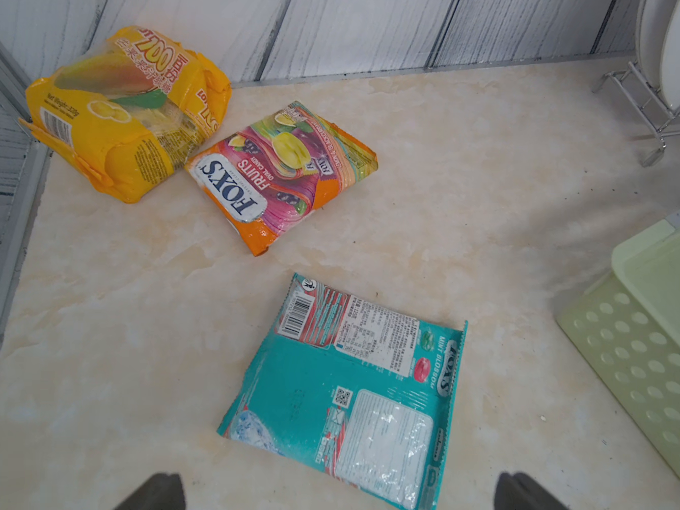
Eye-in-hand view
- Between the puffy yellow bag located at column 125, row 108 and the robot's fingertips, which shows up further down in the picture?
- the robot's fingertips
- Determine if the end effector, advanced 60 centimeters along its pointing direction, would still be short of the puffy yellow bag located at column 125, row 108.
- nope
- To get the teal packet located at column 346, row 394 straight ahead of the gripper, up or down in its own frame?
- down
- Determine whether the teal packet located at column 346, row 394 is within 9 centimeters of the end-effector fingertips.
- nope
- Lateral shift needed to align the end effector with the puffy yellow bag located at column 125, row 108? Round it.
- 0.19 meters left
